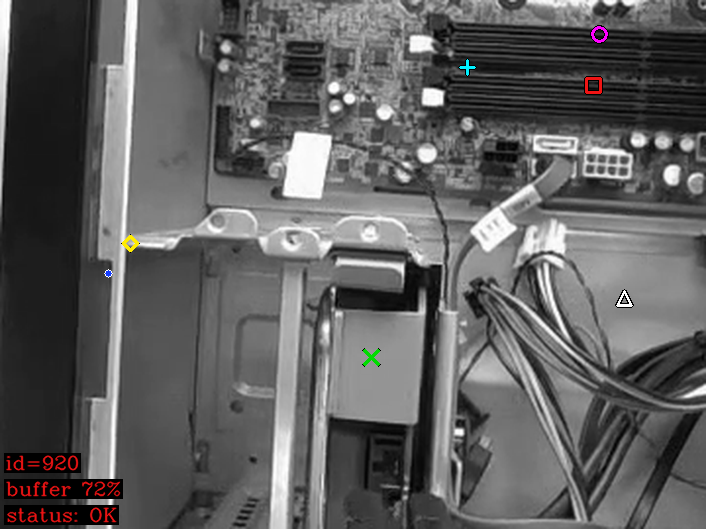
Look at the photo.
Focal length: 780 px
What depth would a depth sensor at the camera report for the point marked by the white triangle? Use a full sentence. In camera coordinates, the point marked by the white triangle has a depth of 12.8 inches.
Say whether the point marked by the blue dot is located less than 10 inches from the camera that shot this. Yes
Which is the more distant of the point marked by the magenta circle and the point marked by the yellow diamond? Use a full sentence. Between the point marked by the magenta circle and the point marked by the yellow diamond, the one lying at greater depth is the point marked by the magenta circle.
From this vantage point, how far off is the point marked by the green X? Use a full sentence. The point marked by the green X appears at a camera distance of 7.2 inches.
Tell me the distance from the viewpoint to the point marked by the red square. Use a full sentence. The point marked by the red square sits 11.9 inches from the camera.
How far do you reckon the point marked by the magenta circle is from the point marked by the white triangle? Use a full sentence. A string stretched from the point marked by the magenta circle to the point marked by the white triangle would measure 4.3 inches.
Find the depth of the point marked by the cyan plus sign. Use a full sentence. The distance between the lens and the point marked by the cyan plus sign is 12.2 inches.
